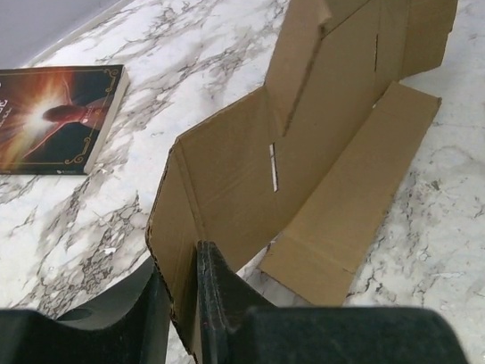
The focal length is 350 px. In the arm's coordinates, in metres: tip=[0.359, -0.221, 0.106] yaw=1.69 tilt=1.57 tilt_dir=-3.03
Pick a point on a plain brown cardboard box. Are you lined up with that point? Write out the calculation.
Plain brown cardboard box: at (349, 41)
Spot straight below the gripper: (186, 249)
Error right in the image ≈ 0.101 m
Error up in the image ≈ 0.128 m
Image right, in the arm's axes = (cos(yaw), sin(yaw)) = (cos(1.69), sin(1.69)) = (-0.119, 0.993)
Image up, in the arm's axes = (-sin(yaw), cos(yaw)) = (-0.993, -0.119)
Move = error right · image right + error up · image up = 0.101 · (-0.119, 0.993) + 0.128 · (-0.993, -0.119) = (-0.139, 0.085) m
Target = tip + move = (0.359, -0.221) + (-0.139, 0.085) = (0.220, -0.136) m
Distance to move = √((-0.139)² + 0.085²) = 0.163 m
Lined up (within 0.02 m)? 0.163 ≥ 0.02, so no
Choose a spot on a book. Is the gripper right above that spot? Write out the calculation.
Book: at (34, 120)
Spot straight below the gripper: (186, 249)
Error right in the image ≈ -0.180 m
Error up in the image ≈ 0.222 m
Image right, in the arm's axes = (cos(yaw), sin(yaw)) = (cos(1.69), sin(1.69)) = (-0.119, 0.993)
Image up, in the arm's axes = (-sin(yaw), cos(yaw)) = (-0.993, -0.119)
Move = error right · image right + error up · image up = -0.180 · (-0.119, 0.993) + 0.222 · (-0.993, -0.119) = (-0.199, -0.205) m
Target = tip + move = (0.359, -0.221) + (-0.199, -0.205) = (0.160, -0.426) m
Distance to move = √((-0.199)² + (-0.205)²) = 0.286 m
Lined up (within 0.02 m)? 0.286 ≥ 0.02, so no
